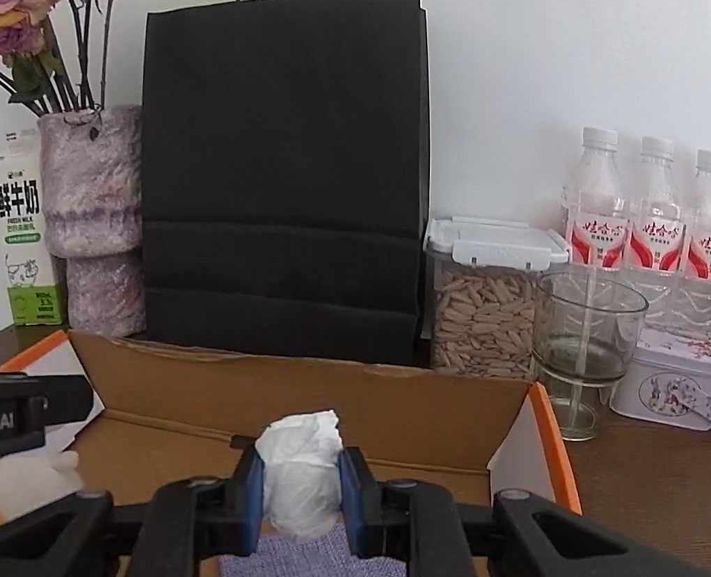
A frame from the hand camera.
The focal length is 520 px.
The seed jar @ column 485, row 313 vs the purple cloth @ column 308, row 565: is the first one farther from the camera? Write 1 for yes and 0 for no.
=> 1
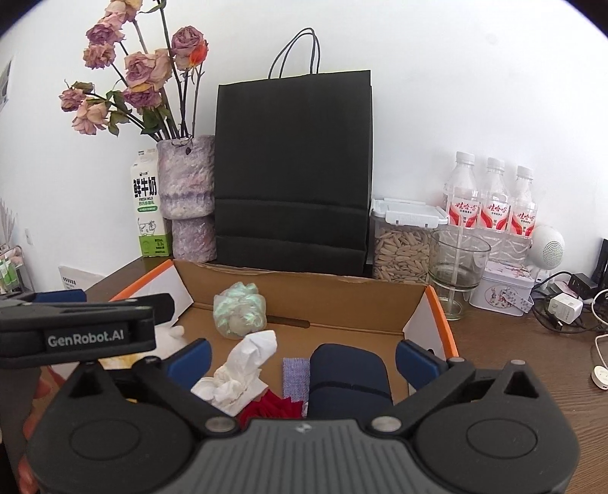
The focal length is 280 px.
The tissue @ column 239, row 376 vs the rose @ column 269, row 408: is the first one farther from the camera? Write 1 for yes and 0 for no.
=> 1
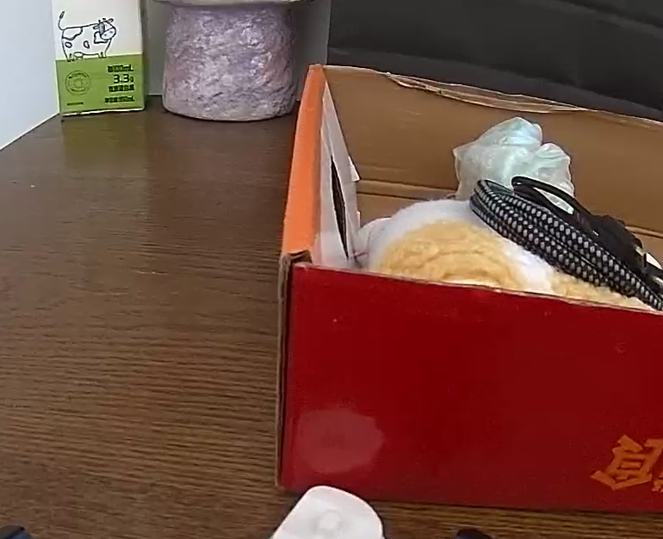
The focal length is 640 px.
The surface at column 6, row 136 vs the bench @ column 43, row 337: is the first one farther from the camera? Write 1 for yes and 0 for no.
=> 1
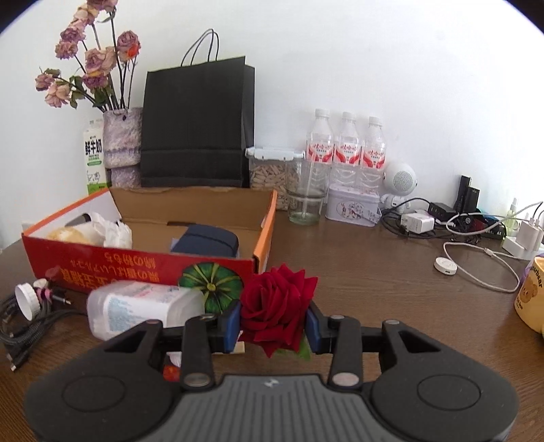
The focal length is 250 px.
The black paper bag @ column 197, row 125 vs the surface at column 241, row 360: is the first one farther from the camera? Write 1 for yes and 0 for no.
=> 1
